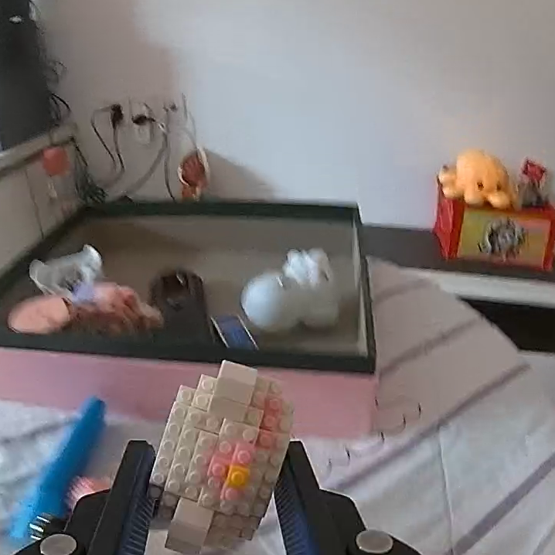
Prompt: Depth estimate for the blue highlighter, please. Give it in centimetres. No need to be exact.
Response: 23

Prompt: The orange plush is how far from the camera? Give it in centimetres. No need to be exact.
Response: 97

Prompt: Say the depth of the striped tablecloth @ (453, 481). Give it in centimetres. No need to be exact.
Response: 22

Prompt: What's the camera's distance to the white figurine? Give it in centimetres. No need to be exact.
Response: 32

